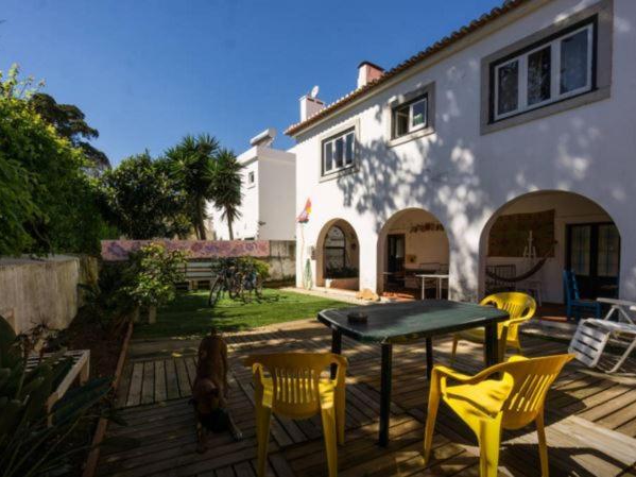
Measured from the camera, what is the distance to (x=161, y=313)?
741cm

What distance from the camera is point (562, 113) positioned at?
583cm

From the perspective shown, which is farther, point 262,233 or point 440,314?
point 262,233

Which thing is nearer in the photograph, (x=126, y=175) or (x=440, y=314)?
(x=440, y=314)

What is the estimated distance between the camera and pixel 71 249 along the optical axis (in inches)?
276

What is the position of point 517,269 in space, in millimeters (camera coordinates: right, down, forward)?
(5527, 854, 9108)

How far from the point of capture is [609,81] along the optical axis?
5.25 metres

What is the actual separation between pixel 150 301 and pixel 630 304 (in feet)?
22.7

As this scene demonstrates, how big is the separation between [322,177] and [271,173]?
22.3 feet

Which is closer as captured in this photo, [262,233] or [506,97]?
[506,97]

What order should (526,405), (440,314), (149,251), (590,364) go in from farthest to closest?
(149,251) → (590,364) → (440,314) → (526,405)

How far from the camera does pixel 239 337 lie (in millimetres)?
5446

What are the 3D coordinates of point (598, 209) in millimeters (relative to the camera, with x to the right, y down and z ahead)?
(6406, -660, 7597)

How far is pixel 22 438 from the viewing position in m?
1.38

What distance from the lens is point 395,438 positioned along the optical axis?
8.54 ft

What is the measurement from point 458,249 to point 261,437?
6406 mm

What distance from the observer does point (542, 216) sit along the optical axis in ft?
28.3

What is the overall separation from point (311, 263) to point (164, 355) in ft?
26.2

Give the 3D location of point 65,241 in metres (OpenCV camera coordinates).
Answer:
(-5.36, 0.07, 6.48)

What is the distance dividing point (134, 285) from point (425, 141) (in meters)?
7.20

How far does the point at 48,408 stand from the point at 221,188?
14.1m

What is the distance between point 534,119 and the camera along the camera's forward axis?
615cm

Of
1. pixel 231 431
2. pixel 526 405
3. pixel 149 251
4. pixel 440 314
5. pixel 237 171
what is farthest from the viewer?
pixel 237 171
